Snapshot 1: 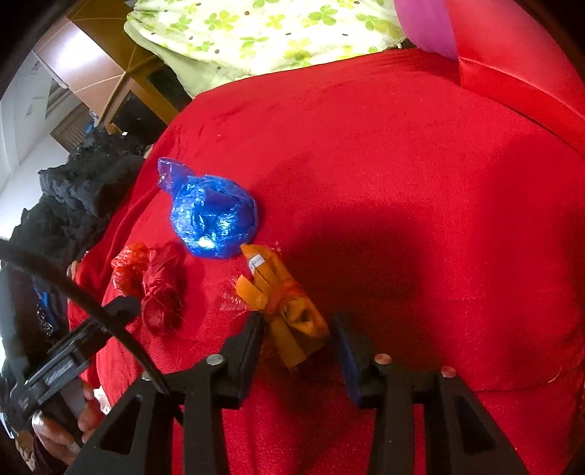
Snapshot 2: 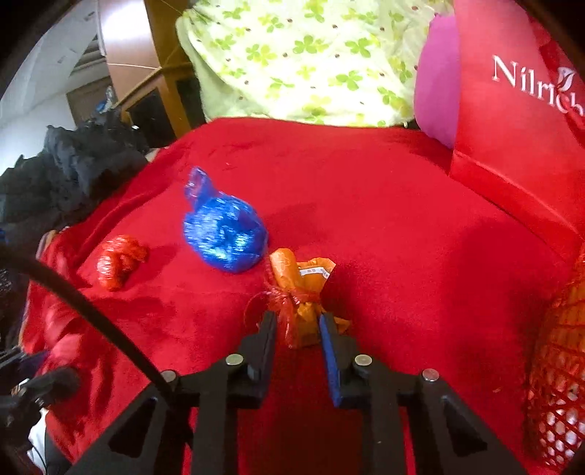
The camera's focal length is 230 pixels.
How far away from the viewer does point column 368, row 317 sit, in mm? 150
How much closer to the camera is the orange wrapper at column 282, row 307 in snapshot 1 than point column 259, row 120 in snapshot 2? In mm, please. 443
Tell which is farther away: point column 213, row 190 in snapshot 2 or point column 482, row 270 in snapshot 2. point column 213, row 190 in snapshot 2
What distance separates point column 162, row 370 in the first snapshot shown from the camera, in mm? 174
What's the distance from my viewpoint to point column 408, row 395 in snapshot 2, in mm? 64
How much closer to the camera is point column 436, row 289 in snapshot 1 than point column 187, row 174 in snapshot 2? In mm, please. 404
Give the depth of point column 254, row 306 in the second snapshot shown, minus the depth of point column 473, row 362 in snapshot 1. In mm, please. 106
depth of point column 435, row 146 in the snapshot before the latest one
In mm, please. 132
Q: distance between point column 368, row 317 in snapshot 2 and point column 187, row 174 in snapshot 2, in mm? 546
